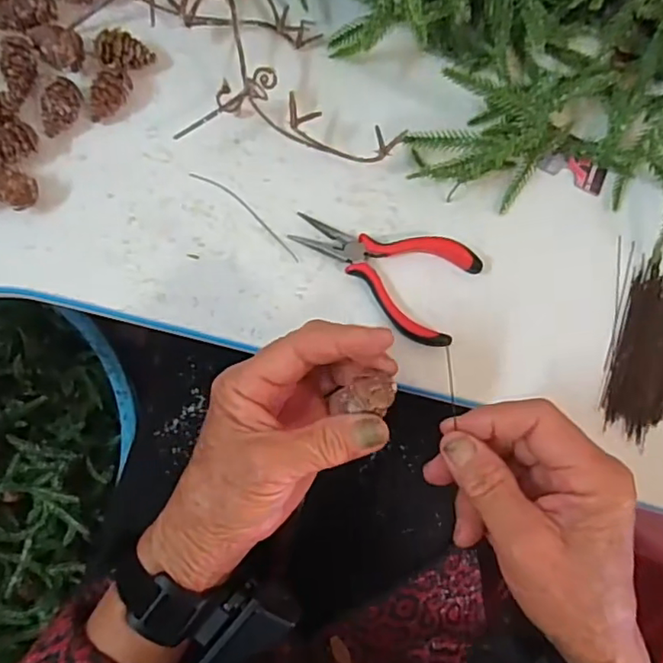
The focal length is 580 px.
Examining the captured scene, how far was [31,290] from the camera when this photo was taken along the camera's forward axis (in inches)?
14.69

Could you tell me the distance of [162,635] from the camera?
28.8cm

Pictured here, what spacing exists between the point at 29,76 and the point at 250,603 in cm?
34.7

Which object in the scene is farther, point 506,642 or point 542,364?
point 542,364

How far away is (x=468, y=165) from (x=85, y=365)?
1.863ft

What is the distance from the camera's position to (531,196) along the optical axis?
43.3cm

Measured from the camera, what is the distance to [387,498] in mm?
453

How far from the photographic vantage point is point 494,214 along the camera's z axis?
16.81 inches

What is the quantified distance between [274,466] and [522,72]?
0.350 metres

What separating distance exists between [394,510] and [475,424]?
0.202 m

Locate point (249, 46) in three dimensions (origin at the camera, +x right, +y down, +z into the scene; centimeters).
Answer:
(-5.6, -19.2, 41.8)

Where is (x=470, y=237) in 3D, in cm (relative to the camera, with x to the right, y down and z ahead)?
(9.8, -6.5, 42.2)

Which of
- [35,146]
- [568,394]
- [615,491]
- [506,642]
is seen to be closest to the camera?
[615,491]

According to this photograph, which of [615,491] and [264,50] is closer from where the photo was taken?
[615,491]

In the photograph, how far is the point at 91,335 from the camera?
27.15 inches

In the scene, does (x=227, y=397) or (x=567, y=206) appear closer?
(x=227, y=397)

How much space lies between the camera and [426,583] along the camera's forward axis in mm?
440

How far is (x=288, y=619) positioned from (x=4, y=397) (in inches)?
22.24

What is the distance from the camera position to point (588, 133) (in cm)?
45.3

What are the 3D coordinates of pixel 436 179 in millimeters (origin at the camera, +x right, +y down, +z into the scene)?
(74, -105, 423)

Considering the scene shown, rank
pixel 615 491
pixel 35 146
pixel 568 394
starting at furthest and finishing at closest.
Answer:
pixel 568 394
pixel 35 146
pixel 615 491

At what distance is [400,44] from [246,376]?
0.290 meters

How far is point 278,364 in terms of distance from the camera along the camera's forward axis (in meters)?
0.287
